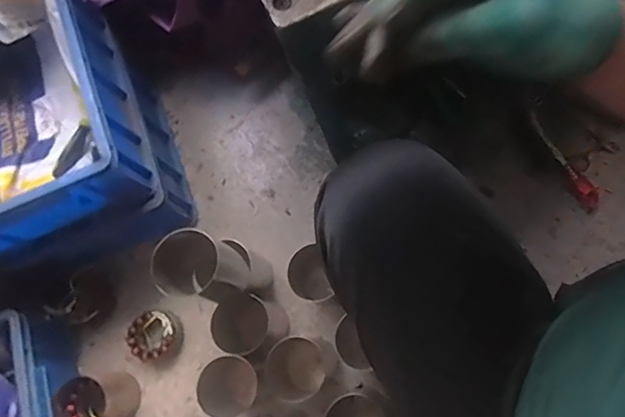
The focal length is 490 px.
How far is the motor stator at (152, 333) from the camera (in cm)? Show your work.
Edges: (125, 336), (180, 336)
Physical size ≈ 9.9 cm
Size in the image = 180 − 125 = 55 px
Distance = focal length × physical size / size in the image = 490 × 9.9 / 55 = 88.2 cm
